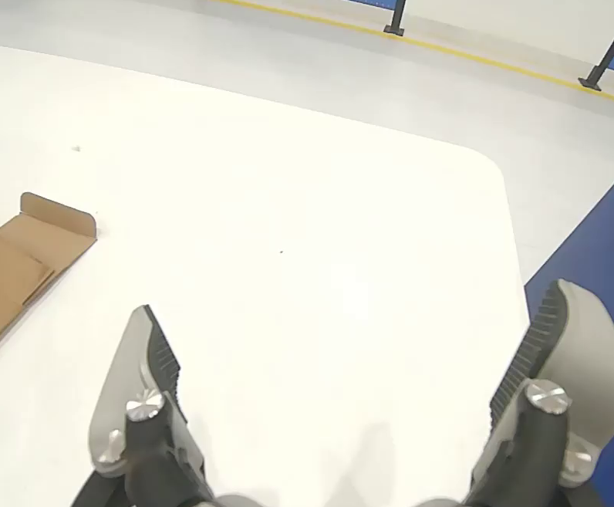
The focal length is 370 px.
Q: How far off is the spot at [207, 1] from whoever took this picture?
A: The range from the camera to the spot at [207, 1] is 283.3 centimeters.
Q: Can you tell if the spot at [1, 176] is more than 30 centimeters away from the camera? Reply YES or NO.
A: YES.
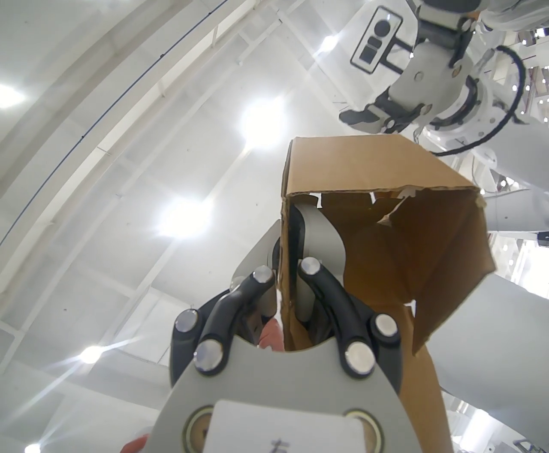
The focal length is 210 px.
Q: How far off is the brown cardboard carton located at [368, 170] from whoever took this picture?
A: The range from the camera to the brown cardboard carton located at [368, 170] is 10.5 centimeters.
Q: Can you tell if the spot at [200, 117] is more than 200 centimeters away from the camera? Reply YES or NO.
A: YES.
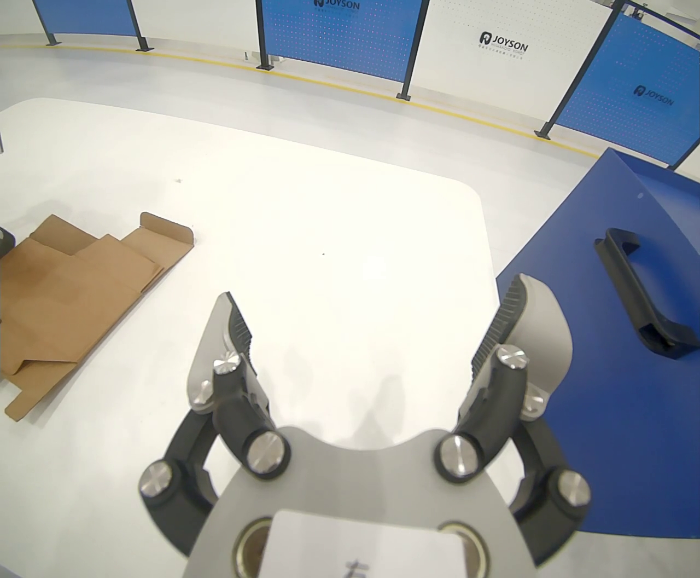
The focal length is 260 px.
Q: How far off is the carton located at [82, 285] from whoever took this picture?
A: The range from the camera to the carton located at [82, 285] is 24.4 centimeters.
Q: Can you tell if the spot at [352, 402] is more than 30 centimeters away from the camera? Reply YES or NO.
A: NO.
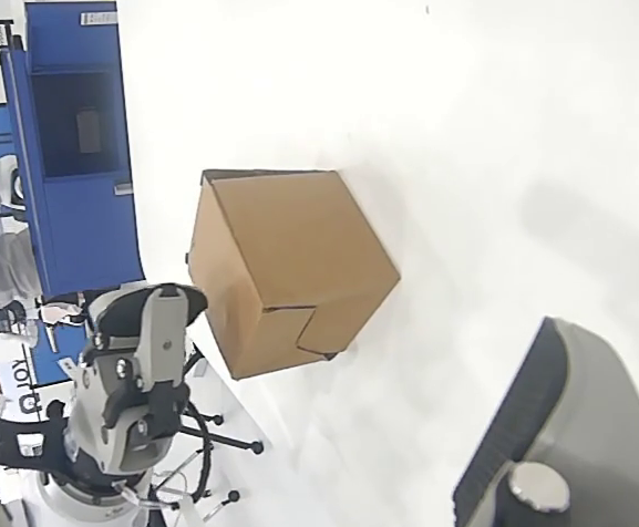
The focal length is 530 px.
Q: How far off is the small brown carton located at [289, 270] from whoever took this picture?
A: The range from the camera to the small brown carton located at [289, 270] is 27.1 centimeters.
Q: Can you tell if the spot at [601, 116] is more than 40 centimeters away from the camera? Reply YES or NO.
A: NO.
